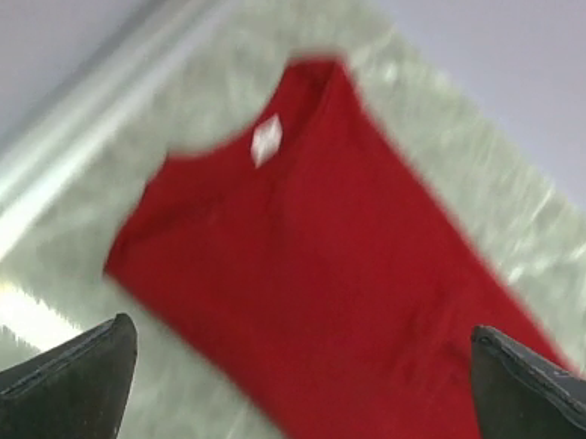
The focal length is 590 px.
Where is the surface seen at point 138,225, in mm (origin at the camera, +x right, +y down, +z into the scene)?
(-107, 5, 416)

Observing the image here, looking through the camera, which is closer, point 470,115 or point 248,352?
point 248,352

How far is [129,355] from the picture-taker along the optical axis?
0.15 meters

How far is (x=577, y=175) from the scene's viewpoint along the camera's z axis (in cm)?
58.4

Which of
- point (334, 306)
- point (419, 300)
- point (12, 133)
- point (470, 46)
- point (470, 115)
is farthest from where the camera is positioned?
point (470, 115)

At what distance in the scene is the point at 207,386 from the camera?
405mm

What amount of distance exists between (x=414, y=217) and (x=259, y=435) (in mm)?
224

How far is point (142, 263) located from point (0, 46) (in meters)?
0.16

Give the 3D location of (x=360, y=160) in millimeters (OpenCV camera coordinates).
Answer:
(57, -49, 500)

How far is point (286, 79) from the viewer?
19.74 inches

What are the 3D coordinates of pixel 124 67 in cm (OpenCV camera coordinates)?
(-12.5, -11.3, 45.5)

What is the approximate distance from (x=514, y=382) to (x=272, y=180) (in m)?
0.36

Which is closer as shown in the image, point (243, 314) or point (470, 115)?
point (243, 314)

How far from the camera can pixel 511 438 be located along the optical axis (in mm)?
111

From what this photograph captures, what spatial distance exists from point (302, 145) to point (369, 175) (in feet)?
0.21

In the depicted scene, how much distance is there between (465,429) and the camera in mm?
469

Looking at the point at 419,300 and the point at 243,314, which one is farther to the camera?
the point at 419,300

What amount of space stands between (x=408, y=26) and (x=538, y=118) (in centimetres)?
15.1

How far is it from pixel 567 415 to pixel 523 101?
1.705 ft

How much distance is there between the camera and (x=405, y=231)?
50.0cm

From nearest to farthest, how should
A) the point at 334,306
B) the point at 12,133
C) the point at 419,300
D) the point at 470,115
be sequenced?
the point at 12,133 < the point at 334,306 < the point at 419,300 < the point at 470,115

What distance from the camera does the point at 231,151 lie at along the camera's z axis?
461mm

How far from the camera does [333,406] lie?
43.1 cm
